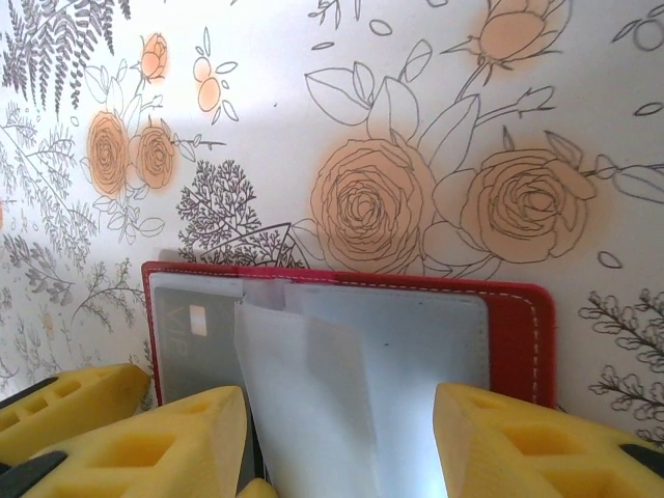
**Question:** Is the sleeve at a distance of less than 4 cm from the tips of the gripper fingers? Answer yes or no.
**Answer:** No.

